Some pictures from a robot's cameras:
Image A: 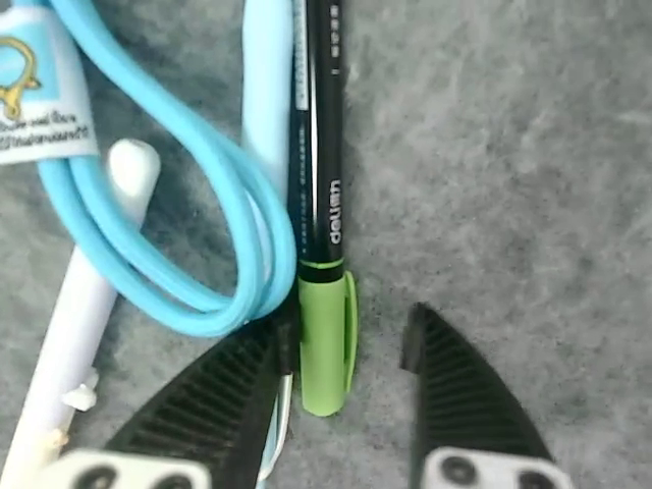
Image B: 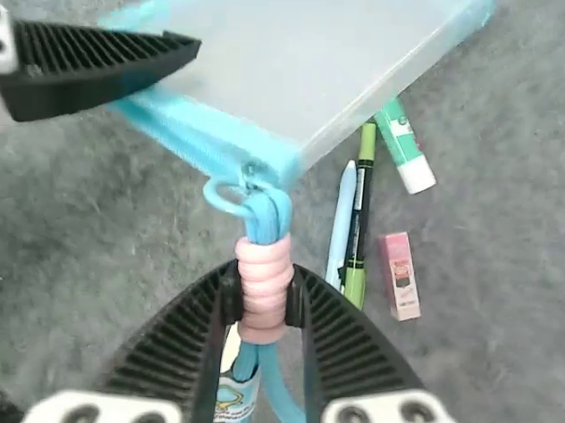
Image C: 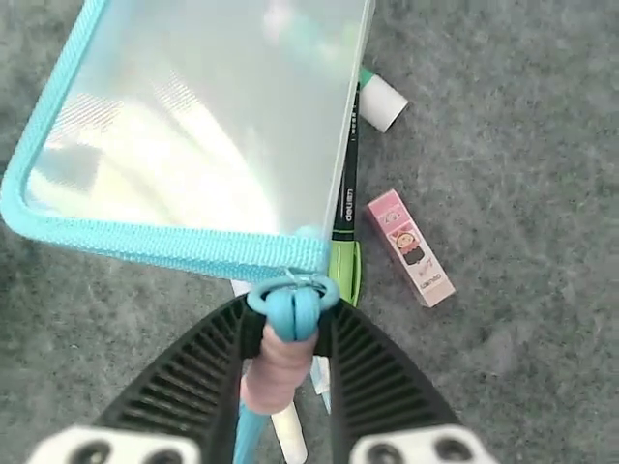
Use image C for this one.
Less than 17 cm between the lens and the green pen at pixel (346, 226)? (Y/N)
N.

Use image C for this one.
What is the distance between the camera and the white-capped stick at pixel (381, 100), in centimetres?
21.4

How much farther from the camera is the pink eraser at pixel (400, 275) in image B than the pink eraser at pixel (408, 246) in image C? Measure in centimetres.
5.8

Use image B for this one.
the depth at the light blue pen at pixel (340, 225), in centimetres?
27.3

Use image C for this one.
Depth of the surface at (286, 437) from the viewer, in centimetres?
21.0

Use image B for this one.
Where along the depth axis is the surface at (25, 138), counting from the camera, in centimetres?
25.5

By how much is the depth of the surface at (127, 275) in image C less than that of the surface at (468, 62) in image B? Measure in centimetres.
8.3

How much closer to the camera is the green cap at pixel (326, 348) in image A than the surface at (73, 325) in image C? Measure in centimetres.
9.1

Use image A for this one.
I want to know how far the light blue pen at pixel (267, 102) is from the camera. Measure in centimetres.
9.9

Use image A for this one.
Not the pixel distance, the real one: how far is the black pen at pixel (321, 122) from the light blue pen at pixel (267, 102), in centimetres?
1.2

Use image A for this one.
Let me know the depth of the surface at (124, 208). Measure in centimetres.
10.1

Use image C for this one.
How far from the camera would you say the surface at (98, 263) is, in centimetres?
21.2

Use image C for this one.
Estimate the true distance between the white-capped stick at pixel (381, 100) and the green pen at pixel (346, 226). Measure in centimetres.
6.4

